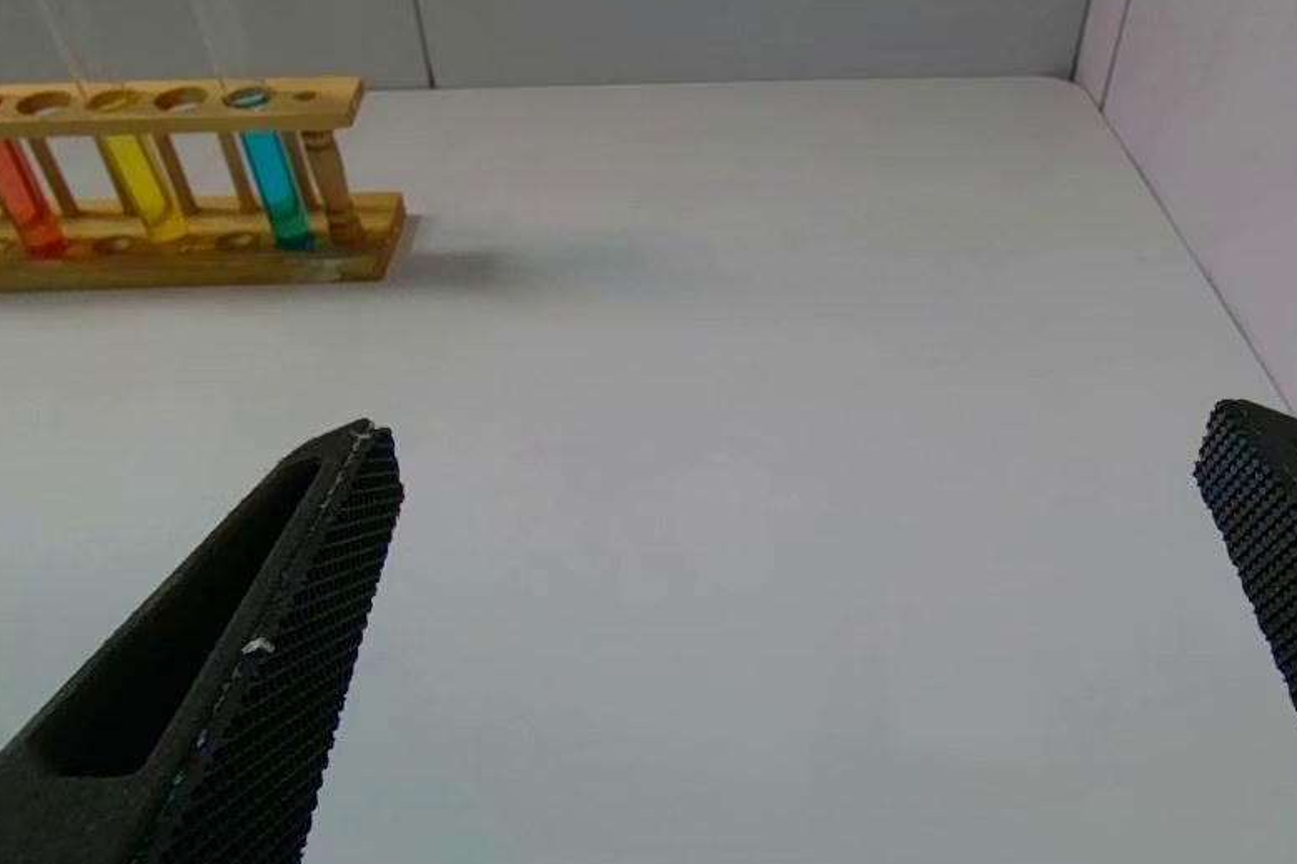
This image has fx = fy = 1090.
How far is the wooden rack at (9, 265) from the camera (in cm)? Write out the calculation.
Physical size ≈ 9.4 cm
Edges: (21, 84), (25, 292)
Apparent size = sqrt((25 - 21)^2 + (292 - 84)^2) = 208 px
Depth = focal length * physical size / apparent size = 1090 * 9.4 / 208 = 49.3 cm
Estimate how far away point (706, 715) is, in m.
0.319
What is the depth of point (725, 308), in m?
0.515
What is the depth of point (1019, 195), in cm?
61.6
